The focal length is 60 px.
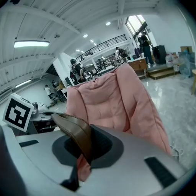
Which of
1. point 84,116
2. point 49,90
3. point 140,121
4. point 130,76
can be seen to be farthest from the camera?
point 49,90

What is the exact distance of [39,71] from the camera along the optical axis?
257.7 centimetres

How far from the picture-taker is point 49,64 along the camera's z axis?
249.8cm

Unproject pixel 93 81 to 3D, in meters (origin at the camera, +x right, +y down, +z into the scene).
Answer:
(-0.034, -0.154, 0.509)

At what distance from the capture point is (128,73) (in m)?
0.379

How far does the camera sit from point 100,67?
9.210 feet

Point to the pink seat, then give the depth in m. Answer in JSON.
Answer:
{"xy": [119, 99], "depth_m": 0.454}

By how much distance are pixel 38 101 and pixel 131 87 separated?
5.546 m

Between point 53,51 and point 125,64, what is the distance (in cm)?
352.0

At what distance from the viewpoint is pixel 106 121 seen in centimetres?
47.5

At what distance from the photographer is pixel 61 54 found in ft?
7.382

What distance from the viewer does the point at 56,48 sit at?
1775 millimetres

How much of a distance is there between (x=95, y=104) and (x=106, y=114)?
12.8cm

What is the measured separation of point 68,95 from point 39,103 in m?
5.032

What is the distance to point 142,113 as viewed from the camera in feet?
0.935

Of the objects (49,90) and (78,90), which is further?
(49,90)

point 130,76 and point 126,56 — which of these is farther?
point 126,56

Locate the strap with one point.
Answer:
[77, 134]

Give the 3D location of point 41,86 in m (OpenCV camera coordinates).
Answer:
(-4.601, -0.961, 3.380)
